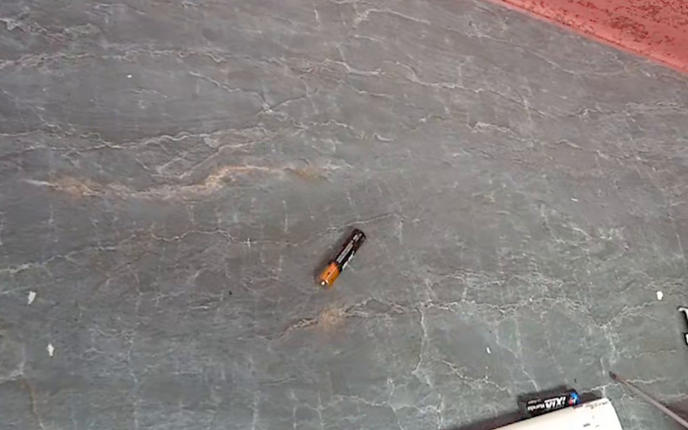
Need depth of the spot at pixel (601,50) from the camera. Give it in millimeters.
Depth: 590 millimeters.
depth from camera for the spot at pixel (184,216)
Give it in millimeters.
That's 387 millimeters.
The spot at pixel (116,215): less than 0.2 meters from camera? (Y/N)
N
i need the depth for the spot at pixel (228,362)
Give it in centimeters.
Its depth is about 35.3 centimeters.
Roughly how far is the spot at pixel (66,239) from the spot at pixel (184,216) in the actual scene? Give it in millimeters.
Approximately 61 millimeters.
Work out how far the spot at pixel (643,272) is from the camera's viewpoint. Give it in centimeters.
The depth is 46.1 centimeters.
